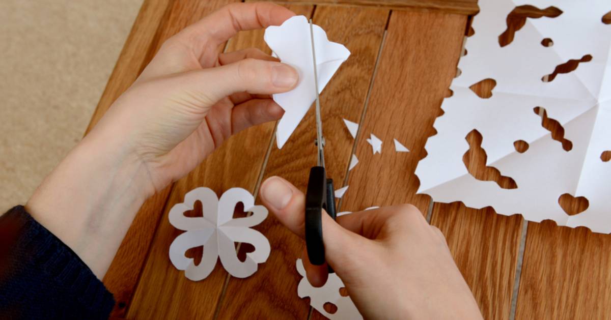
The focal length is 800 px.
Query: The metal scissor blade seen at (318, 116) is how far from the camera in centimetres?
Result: 52.0
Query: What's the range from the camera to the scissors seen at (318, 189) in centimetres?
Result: 47.1
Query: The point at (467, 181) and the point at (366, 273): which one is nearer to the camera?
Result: point at (366, 273)
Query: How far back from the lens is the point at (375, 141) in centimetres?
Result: 62.5
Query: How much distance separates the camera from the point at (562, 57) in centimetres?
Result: 62.4
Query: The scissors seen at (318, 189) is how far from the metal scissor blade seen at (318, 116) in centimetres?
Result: 6.7
